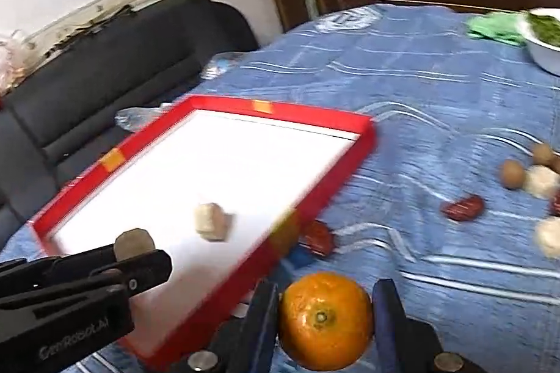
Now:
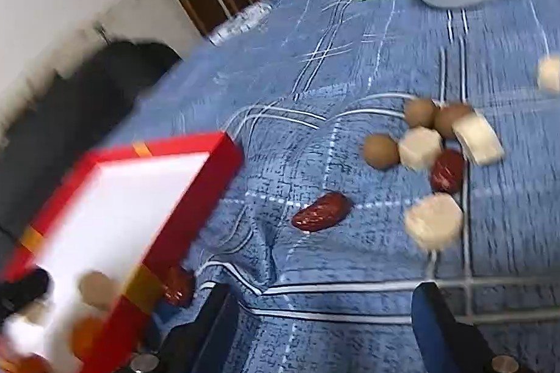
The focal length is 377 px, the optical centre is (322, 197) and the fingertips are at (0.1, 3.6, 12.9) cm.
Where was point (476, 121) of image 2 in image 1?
out of view
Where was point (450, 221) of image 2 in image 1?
out of view
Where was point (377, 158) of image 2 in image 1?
[512, 179]
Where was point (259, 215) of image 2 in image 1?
[413, 196]
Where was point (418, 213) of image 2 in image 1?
[546, 227]
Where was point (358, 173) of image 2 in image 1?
[490, 186]
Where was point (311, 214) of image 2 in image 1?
[461, 207]
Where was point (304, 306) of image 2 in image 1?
[456, 277]
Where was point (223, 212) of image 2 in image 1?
[358, 186]
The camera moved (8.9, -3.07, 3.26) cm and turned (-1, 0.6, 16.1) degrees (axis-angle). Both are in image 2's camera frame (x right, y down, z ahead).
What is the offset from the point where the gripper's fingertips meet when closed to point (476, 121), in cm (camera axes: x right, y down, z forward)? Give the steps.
In image 1: out of view, so can't triangulate
Depth ~ 17.6 cm
Right of the camera ~ 7.7 cm
Down from the camera ~ -3.8 cm
Offset = (right, down, depth) - fingertips = (7.7, -3.8, 17.6) - (0.1, 3.6, 12.9) = (7.6, -7.4, 4.7) cm
Is that point where the fingertips would close? no
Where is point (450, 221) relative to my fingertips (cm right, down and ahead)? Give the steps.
In image 1: out of view, so can't triangulate
Depth ~ 15.6 cm
Right of the camera ~ 5.5 cm
Down from the camera ~ 1.0 cm
Offset = (right, down, depth) - fingertips = (5.5, 1.0, 15.6) - (0.1, 3.6, 12.9) = (5.4, -2.6, 2.7) cm
Is that point where the fingertips would close? no
